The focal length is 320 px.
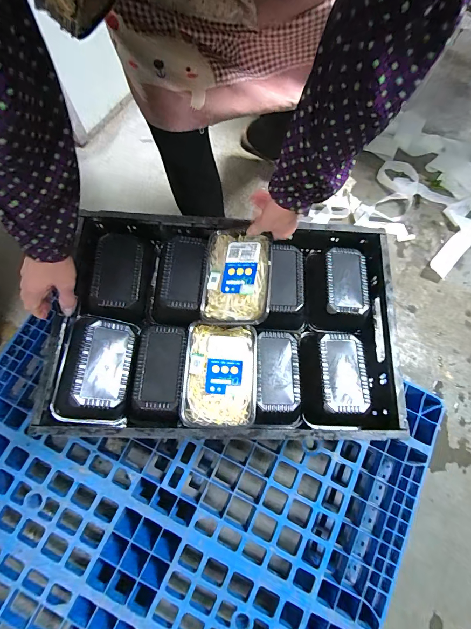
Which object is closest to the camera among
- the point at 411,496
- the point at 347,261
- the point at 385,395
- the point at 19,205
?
the point at 19,205

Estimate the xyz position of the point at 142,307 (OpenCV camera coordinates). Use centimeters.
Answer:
(-18.4, -1.4, 62.0)

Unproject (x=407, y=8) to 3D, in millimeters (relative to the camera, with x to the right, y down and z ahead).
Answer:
(134, -239, 247)

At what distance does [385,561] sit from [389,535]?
4.8 cm

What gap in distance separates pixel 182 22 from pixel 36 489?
86.9cm

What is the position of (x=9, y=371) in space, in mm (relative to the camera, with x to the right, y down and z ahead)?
(-519, 131, 727)

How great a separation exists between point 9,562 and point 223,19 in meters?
1.03

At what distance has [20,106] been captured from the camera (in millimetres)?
285

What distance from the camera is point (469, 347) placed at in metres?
0.95

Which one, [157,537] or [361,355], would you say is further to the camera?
[157,537]

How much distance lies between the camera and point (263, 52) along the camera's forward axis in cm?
50.9

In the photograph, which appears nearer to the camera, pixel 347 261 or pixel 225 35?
pixel 225 35

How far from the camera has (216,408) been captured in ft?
1.71

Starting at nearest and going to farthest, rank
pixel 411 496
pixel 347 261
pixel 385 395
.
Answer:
pixel 385 395, pixel 347 261, pixel 411 496

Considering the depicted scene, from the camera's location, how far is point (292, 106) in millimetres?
556

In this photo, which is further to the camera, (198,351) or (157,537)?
(157,537)

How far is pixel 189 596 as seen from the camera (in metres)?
0.63

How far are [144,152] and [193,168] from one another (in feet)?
2.00

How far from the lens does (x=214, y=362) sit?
53.8 cm

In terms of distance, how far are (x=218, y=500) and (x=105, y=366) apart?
519 mm

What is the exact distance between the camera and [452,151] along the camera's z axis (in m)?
1.09

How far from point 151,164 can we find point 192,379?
89.4cm

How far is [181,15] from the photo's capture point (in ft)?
1.37
